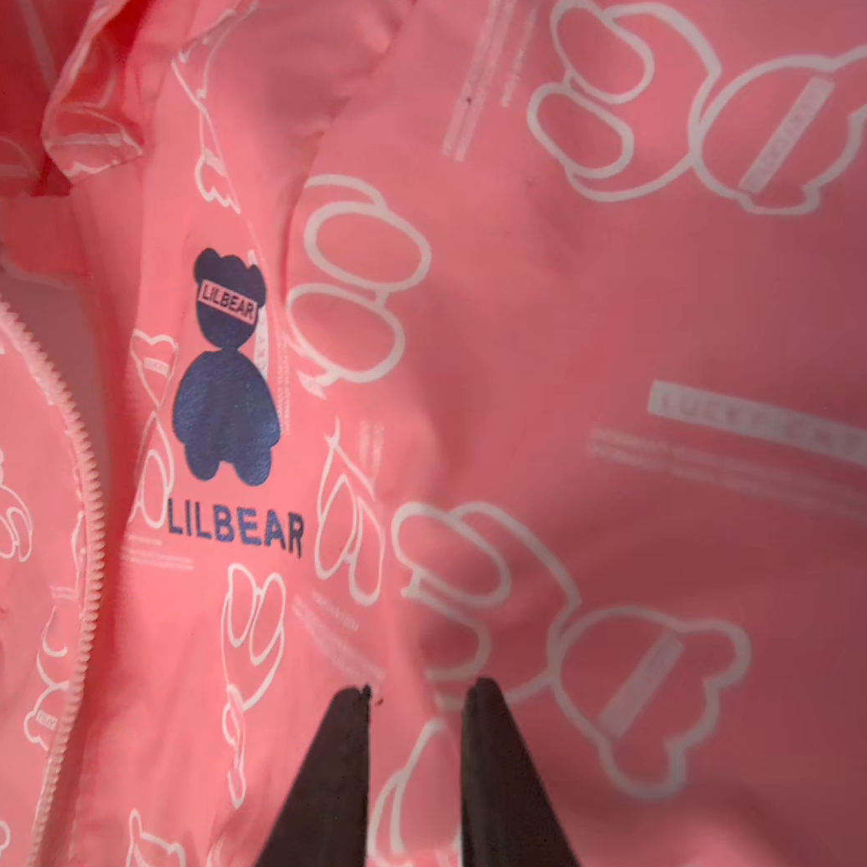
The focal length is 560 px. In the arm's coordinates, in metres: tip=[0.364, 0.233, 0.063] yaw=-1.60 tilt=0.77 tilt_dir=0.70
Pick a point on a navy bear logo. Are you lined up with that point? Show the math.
Navy bear logo: pixel (224, 411)
Where the gripper would land if lowered vertically: (444, 710)
Error right in the image ≈ -0.092 m
Error up in the image ≈ 0.058 m
Image right, in the arm's axes = (cos(yaw), sin(yaw)) = (cos(-1.60), sin(-1.60)) = (-0.029, -1.000)
Image up, in the arm's axes = (-sin(yaw), cos(yaw)) = (1.000, -0.029)
Move = error right × image right + error up × image up = -0.092 × (-0.029, -1.000) + 0.058 × (1.000, -0.029) = (0.061, 0.090) m
Goal = tip + move = (0.364, 0.233) + (0.061, 0.090) = (0.425, 0.323) m
Distance to move = √(0.061² + 0.090²) = 0.109 m
Lined up (within 0.02 m)? 0.109 ≥ 0.02, so no
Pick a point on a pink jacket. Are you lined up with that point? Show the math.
Pink jacket: pixel (583, 327)
Where the gripper would land if lowered vertically: (444, 710)
Error right in the image ≈ 0.024 m
Error up in the image ≈ 0.068 m
Image right, in the arm's axes = (cos(yaw), sin(yaw)) = (cos(-1.60), sin(-1.60)) = (-0.029, -1.000)
Image up, in the arm's axes = (-sin(yaw), cos(yaw)) = (1.000, -0.029)
Move = error right × image right + error up × image up = 0.024 × (-0.029, -1.000) + 0.068 × (1.000, -0.029) = (0.067, -0.026) m
Goal = tip + move = (0.364, 0.233) + (0.067, -0.026) = (0.431, 0.207) m
Distance to move = √(0.067² + (-0.026)²) = 0.072 m
Lined up (within 0.02 m)? 0.072 ≥ 0.02, so no
